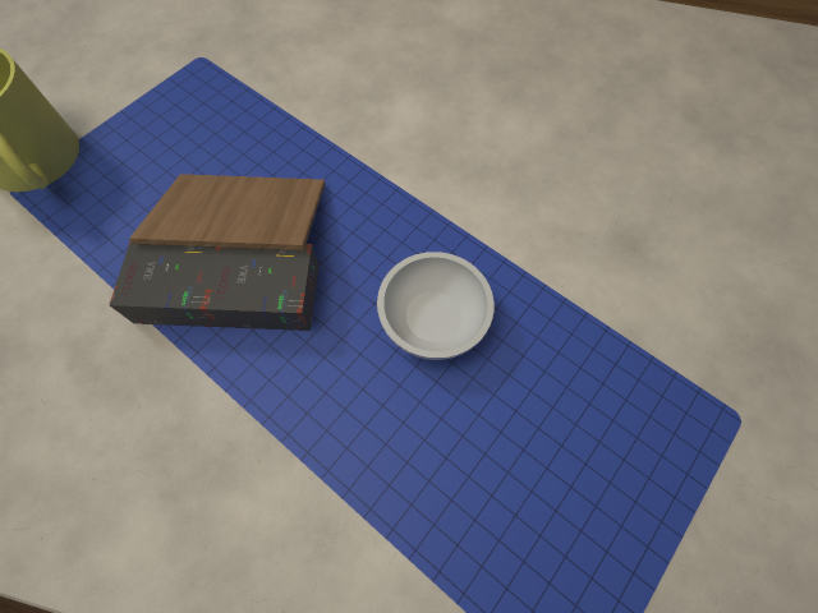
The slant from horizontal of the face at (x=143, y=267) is 0 degrees.
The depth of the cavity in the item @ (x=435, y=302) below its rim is 2.4 cm.
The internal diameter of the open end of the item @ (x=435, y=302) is 7.3 cm.
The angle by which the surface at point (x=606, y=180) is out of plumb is 90 degrees.
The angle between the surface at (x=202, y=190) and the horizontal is 23 degrees.
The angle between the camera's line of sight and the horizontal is 66 degrees.
